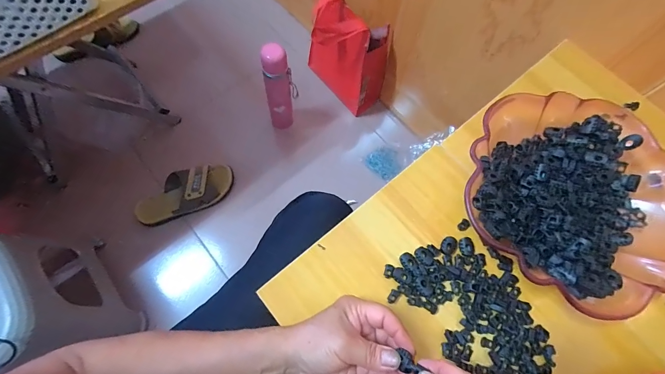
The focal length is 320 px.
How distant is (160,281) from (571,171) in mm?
866

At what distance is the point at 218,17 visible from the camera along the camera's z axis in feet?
4.020

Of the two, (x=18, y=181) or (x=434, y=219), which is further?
(x=18, y=181)

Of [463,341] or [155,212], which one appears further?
[155,212]

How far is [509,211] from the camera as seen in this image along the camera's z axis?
0.356 meters

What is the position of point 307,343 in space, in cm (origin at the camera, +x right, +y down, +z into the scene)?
(-2.2, 14.1, 28.7)

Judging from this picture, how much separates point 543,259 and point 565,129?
0.590 ft

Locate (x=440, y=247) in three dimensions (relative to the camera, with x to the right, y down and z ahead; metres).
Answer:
(0.128, 0.071, 0.376)

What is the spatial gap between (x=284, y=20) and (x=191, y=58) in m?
0.399

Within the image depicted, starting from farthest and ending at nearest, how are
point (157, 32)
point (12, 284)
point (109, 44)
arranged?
1. point (157, 32)
2. point (109, 44)
3. point (12, 284)

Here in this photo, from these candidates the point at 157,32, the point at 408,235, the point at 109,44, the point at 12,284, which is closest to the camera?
the point at 408,235

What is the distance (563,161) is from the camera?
0.395 meters

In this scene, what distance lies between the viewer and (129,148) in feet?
3.062

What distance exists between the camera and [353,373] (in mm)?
310

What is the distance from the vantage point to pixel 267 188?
3.021 ft

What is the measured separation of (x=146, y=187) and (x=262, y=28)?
0.758 metres

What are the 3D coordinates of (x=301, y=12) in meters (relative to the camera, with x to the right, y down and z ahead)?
(-0.102, -0.575, 1.051)

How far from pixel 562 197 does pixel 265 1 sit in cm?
124.3

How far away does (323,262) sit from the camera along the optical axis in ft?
1.198

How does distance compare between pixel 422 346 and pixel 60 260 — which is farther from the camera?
pixel 60 260

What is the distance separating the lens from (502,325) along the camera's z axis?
345 millimetres

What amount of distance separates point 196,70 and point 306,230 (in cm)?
109.8

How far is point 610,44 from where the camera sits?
0.468m
